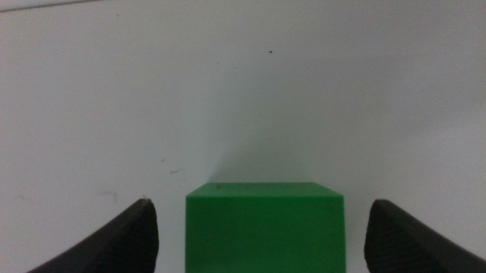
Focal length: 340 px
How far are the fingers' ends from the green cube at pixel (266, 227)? approx 3 mm
